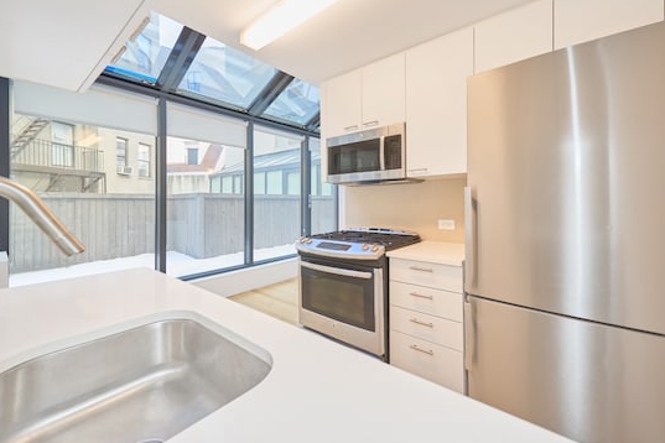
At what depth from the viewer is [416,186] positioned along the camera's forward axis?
2.60 m

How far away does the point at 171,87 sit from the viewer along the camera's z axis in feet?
9.47

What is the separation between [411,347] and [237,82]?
10.2 feet

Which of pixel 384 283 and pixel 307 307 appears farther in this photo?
pixel 307 307

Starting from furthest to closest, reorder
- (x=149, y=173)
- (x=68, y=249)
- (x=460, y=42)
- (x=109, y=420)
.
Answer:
(x=149, y=173), (x=460, y=42), (x=109, y=420), (x=68, y=249)

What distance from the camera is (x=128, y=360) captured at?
0.91 meters

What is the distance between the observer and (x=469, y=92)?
5.02ft

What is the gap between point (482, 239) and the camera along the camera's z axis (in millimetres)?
1492

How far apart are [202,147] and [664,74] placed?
355 centimetres

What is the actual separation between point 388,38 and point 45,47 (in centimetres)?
189

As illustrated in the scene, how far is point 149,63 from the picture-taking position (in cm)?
272

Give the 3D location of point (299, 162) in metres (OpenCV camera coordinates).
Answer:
(-0.49, -0.89, 4.49)

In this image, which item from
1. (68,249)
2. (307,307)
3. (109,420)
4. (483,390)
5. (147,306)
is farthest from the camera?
(307,307)

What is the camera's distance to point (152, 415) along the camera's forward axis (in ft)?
2.75

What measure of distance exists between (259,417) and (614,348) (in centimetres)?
144

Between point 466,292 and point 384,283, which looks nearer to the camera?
point 466,292

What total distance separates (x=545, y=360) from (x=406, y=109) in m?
1.74

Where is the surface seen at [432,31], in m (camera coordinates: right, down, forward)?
(0.68, -1.29, 1.95)

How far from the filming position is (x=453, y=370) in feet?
5.74

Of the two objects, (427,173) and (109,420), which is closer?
(109,420)

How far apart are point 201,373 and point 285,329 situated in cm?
32

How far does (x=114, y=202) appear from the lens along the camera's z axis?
2744mm

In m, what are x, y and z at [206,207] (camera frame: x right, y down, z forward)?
(-1.43, -0.17, 3.47)
